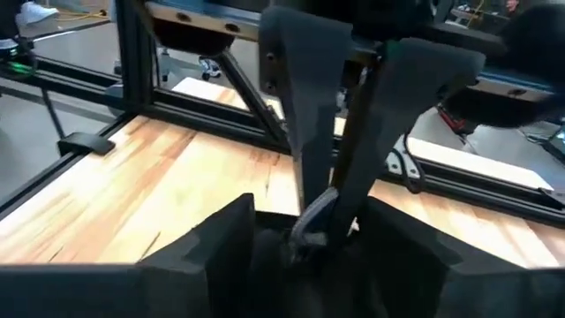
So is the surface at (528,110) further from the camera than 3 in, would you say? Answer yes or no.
yes
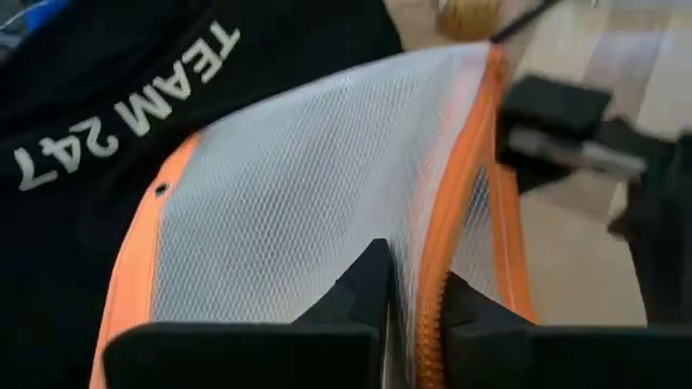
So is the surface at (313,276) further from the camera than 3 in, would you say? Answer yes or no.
yes
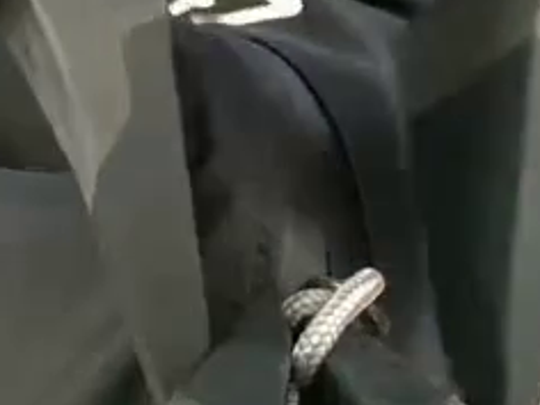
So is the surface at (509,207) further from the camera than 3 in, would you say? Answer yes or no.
yes
